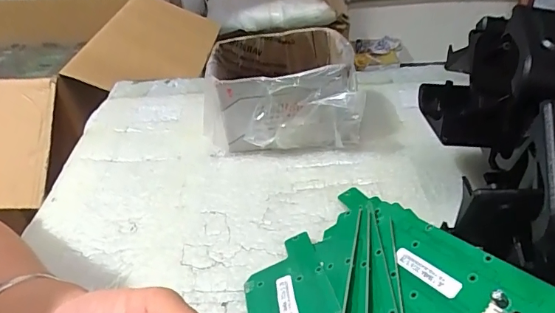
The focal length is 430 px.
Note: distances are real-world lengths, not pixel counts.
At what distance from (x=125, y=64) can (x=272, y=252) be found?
915mm

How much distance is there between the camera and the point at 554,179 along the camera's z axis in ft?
0.633

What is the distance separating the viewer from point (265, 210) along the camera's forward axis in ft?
1.161

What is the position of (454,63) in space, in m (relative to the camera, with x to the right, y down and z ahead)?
(0.162, -0.084, 0.395)

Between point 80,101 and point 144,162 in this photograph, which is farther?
point 80,101

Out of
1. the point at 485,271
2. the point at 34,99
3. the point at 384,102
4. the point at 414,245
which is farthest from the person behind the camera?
the point at 34,99

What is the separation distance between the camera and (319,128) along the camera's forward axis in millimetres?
396

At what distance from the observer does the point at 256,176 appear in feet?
1.263

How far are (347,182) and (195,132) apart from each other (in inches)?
6.16

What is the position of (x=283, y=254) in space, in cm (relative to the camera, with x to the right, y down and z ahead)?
(0.4, 7.1, 31.4)

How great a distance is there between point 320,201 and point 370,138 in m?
0.094

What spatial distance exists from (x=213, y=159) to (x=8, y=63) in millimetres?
1044

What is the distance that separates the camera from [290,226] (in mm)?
340

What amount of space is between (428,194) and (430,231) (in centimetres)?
9.7

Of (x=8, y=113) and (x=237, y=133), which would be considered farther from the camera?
(x=8, y=113)

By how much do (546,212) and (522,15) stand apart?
0.478 feet

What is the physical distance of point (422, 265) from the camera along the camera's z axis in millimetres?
257

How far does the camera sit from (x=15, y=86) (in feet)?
2.540

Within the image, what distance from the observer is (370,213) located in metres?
0.302

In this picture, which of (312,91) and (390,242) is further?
(312,91)

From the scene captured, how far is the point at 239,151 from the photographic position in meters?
0.410

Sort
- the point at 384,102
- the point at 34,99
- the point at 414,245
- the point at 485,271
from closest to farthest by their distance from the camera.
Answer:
the point at 485,271, the point at 414,245, the point at 384,102, the point at 34,99

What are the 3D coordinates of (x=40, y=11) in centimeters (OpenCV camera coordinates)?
(-66.6, -40.9, 122.3)
